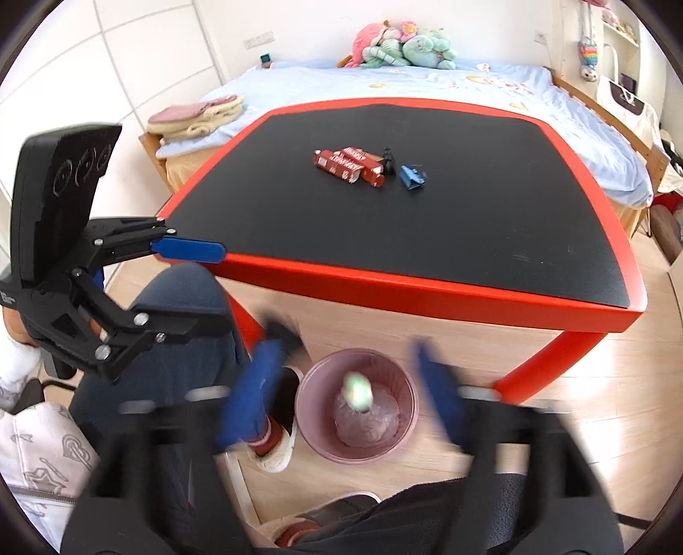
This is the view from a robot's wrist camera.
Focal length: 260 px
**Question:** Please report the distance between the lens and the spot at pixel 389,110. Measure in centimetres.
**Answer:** 45.1 centimetres

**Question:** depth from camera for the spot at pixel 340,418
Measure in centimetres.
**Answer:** 54.1 centimetres

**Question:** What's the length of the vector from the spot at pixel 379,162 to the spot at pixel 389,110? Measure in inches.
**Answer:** 9.8 inches

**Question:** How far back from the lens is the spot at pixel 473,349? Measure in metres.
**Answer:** 0.603 metres

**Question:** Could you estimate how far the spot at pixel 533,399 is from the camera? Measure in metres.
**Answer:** 0.478 metres

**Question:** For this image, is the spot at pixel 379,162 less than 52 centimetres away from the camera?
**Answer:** yes

